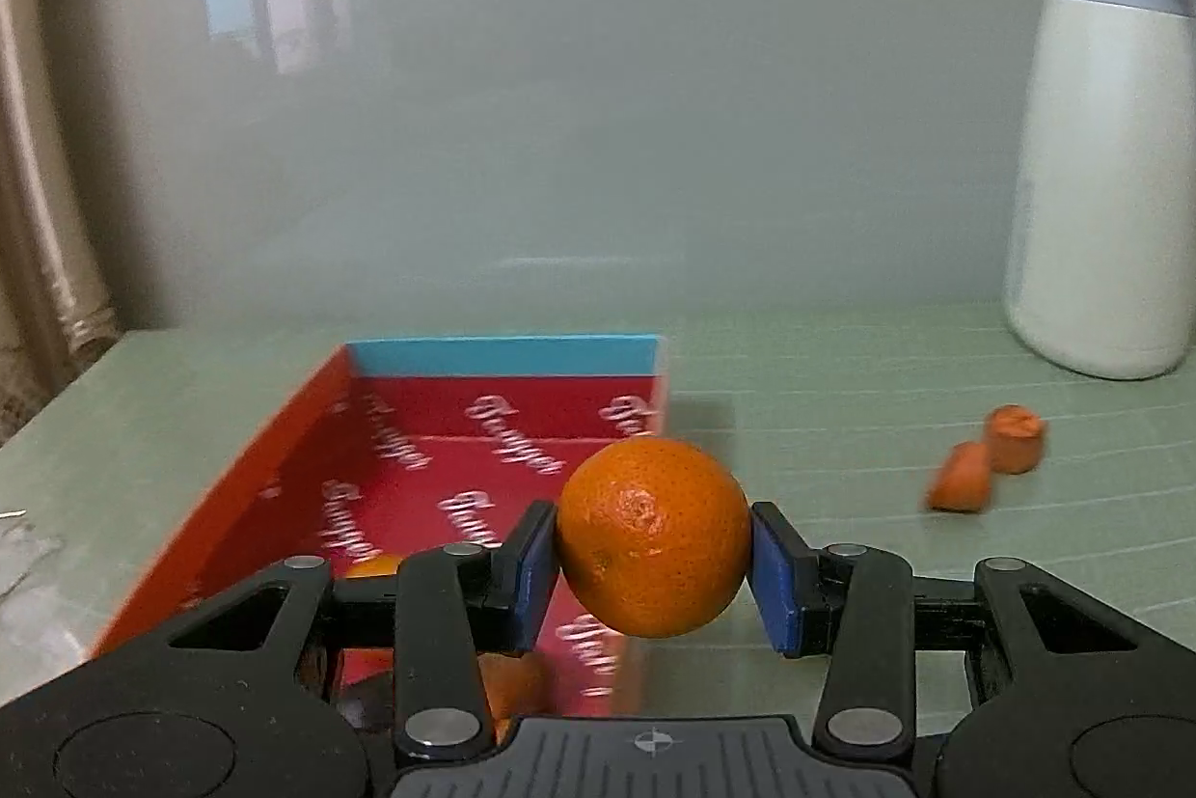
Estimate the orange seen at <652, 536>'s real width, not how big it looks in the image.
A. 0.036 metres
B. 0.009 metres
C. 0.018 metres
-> A. 0.036 metres
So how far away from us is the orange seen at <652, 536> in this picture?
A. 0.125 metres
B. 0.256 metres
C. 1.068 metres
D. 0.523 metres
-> A. 0.125 metres
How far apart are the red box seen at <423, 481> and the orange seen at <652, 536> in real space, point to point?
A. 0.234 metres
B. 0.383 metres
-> A. 0.234 metres
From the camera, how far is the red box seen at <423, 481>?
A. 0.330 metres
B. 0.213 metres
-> A. 0.330 metres
